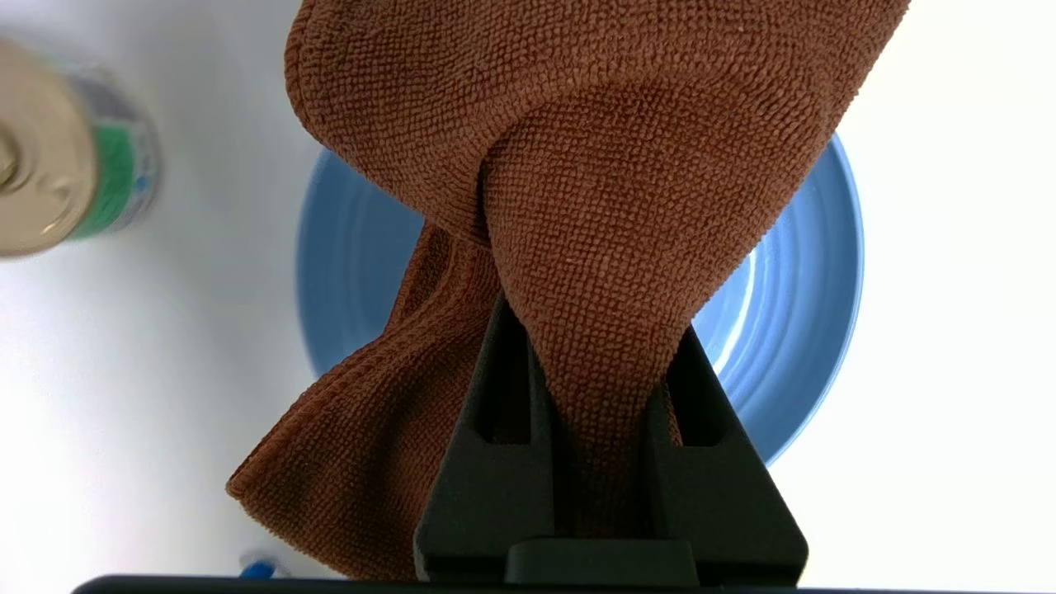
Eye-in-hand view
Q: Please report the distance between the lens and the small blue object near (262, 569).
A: 9.1 inches
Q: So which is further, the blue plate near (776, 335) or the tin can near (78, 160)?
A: The blue plate
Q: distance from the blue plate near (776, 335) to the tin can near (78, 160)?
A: 10.1 inches
